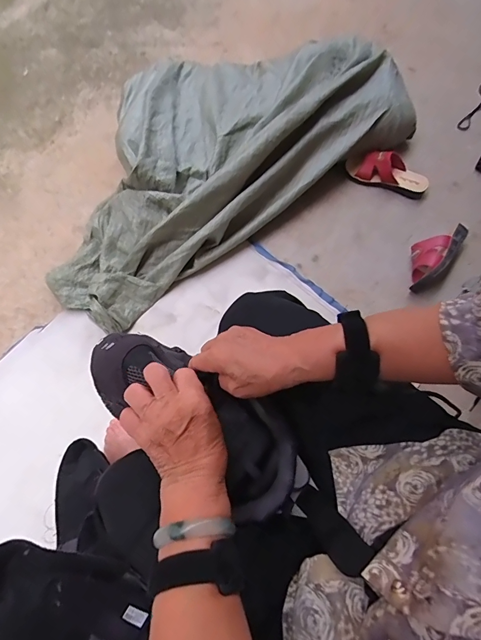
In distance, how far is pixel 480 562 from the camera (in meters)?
0.20

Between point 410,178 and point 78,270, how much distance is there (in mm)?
944

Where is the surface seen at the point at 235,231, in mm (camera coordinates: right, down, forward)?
(-14, -233, 969)

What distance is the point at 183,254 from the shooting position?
912mm

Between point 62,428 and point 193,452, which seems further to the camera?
point 62,428

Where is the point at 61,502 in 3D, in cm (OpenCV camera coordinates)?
(-34.5, 35.2, 71.0)

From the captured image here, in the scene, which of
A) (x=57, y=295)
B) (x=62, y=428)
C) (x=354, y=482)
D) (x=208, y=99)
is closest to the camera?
(x=354, y=482)

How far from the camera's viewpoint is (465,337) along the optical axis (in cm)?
28.3

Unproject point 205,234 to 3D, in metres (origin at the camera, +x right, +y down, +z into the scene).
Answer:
(-0.085, -0.208, 0.897)

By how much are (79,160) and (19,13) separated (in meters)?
0.75

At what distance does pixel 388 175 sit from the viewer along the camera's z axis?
1039 millimetres

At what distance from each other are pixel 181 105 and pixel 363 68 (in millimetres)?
505

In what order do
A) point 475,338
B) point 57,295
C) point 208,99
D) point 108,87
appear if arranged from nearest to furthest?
point 475,338 → point 57,295 → point 208,99 → point 108,87

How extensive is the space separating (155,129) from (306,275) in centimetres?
52.4

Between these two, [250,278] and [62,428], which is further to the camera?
[250,278]

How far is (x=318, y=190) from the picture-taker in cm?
104.6

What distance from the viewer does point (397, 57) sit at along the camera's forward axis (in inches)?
51.60

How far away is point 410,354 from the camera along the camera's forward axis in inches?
11.85

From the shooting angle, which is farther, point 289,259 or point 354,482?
point 289,259

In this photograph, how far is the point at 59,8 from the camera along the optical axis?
147.4 cm

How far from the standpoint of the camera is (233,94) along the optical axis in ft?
3.43

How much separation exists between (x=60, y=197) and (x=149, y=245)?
404 mm

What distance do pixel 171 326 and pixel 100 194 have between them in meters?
0.46
